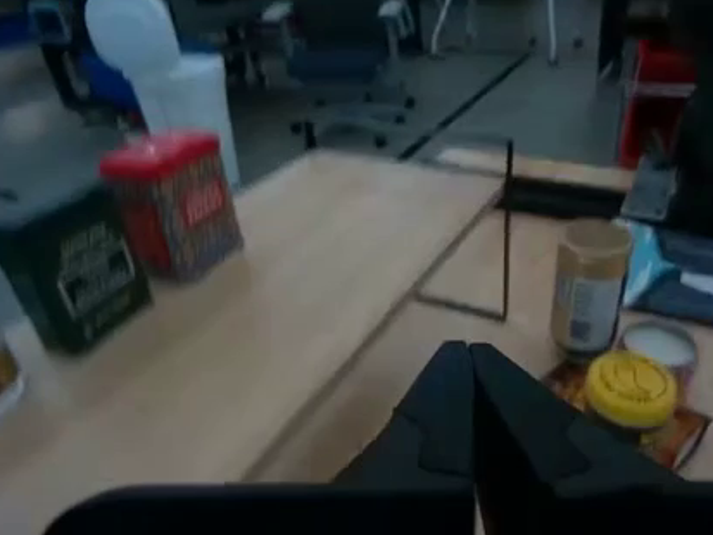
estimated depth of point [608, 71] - 3.92 m
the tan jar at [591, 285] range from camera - 0.42 m
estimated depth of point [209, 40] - 3.60 m
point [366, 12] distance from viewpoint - 2.99 m
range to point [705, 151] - 0.54 m
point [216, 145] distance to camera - 0.37 m
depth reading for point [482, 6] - 5.18 m
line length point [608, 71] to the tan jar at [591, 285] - 4.14 m
